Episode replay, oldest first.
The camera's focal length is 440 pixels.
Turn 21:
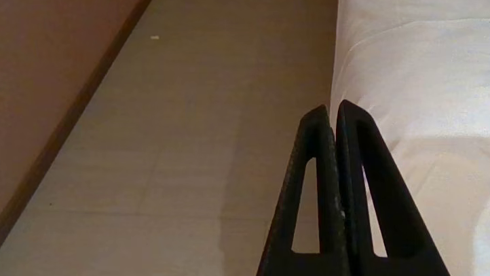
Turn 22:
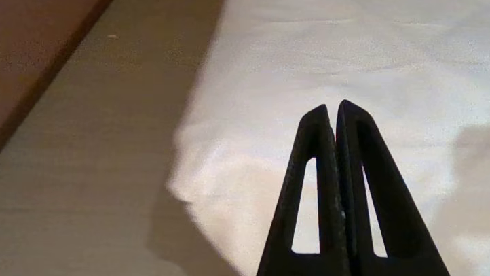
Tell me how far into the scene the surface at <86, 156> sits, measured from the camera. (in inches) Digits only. 47.5
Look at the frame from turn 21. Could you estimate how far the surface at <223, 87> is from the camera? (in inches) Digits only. 52.9
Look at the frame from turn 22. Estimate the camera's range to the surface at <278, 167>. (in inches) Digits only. 14.7
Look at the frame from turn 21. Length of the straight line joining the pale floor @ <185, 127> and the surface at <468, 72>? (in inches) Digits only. 36.7
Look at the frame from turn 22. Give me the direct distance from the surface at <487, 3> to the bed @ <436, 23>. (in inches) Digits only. 3.0
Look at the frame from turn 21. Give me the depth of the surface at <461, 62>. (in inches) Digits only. 15.9
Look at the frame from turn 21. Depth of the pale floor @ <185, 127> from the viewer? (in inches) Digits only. 49.1
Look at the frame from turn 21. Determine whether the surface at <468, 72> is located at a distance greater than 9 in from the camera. yes
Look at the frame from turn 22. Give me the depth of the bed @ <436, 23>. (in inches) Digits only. 17.0
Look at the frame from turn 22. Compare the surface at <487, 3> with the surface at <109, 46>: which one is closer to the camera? surface at <487, 3>
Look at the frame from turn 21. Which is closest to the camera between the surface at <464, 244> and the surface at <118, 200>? surface at <464, 244>
